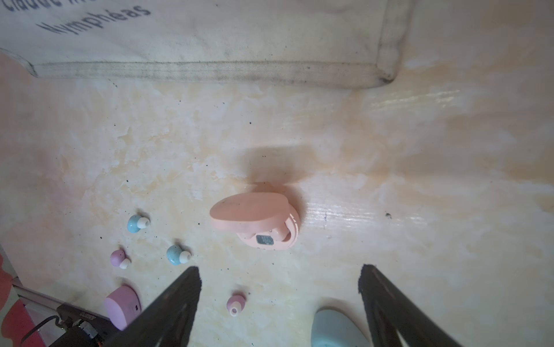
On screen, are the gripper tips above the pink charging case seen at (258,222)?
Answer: No.
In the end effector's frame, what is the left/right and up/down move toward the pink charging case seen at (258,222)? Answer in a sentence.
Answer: For a straight-on approach to the pink charging case seen at (258,222), shift the end effector 1.3 cm left and 0.6 cm up.
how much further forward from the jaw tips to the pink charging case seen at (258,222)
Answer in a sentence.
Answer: The along-axis distance from the fingertips to the pink charging case seen at (258,222) works out to 3.0 cm.
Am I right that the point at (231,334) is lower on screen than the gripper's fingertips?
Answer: Yes.
